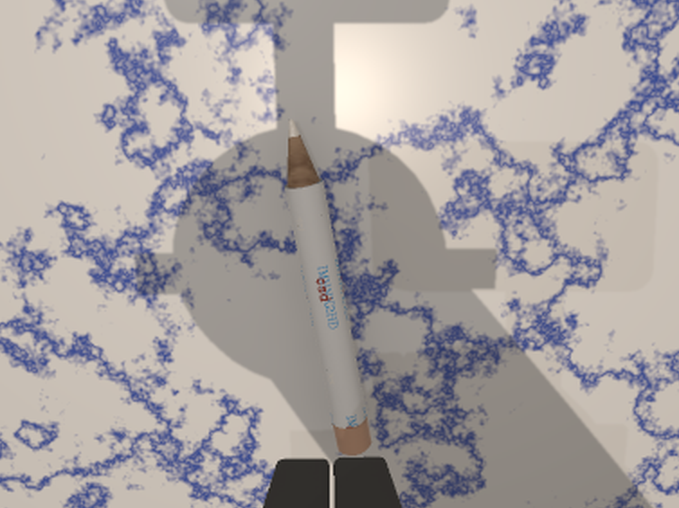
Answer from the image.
finger-to-marker seen at (325, 298) gap: 0.10 m.
finger-to-spot at (485, 373) gap: 0.13 m.
finger-to-spot at (472, 249) gap: 0.12 m.
